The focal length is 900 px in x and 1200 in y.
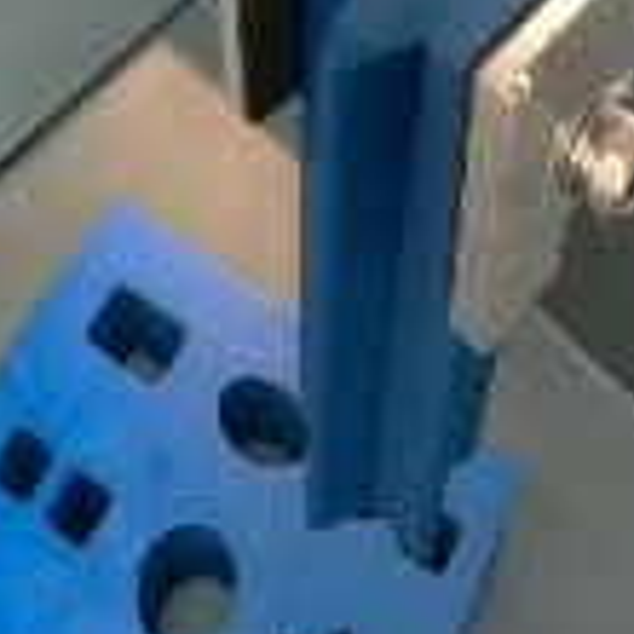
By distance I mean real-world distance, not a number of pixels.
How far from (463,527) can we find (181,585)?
135 millimetres

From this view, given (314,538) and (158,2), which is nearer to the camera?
(314,538)

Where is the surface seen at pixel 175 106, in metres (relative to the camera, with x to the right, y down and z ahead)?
(-0.085, -0.096, 0.552)

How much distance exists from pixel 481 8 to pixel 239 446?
339 mm

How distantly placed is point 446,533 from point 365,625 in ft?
0.172

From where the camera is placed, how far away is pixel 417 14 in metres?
0.128

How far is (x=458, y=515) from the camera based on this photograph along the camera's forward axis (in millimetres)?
390

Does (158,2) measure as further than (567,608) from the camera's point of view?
Yes

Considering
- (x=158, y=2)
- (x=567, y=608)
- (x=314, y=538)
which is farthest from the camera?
(x=158, y=2)

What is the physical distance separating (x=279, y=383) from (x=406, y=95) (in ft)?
0.960

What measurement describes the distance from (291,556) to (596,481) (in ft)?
0.549

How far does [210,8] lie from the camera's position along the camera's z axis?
1.919 feet

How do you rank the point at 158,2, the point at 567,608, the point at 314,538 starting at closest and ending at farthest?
the point at 314,538 → the point at 567,608 → the point at 158,2

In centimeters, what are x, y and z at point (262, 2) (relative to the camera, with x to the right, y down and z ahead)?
(-0.8, -3.7, 14.2)

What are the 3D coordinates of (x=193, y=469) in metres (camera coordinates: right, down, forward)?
(-0.055, 0.051, 0.400)

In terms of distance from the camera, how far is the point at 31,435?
1.346 feet

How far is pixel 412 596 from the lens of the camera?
1.233ft

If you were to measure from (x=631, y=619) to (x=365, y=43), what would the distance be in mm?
356

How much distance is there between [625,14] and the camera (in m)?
0.107

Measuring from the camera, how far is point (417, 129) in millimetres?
134

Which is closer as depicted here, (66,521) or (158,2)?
(66,521)

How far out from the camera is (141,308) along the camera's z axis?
1.458 feet

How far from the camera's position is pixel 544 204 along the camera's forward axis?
0.374 ft
